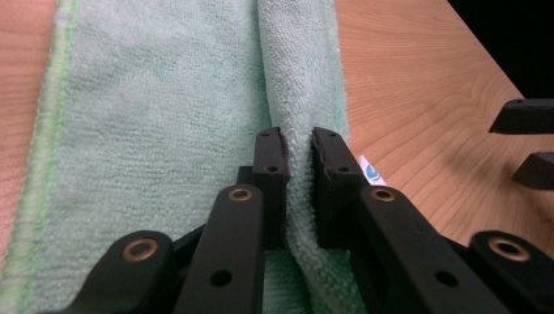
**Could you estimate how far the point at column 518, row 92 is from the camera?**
around 40.1 centimetres

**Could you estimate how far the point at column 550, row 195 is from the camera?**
around 28.2 centimetres

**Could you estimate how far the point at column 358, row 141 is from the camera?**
around 16.3 centimetres

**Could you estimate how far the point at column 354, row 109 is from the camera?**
around 17.6 centimetres

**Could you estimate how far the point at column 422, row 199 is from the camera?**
around 17.0 centimetres

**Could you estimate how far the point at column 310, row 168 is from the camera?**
around 9.9 centimetres

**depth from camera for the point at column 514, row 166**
around 26.7 centimetres

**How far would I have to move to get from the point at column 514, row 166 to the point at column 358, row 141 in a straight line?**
around 20.7 centimetres

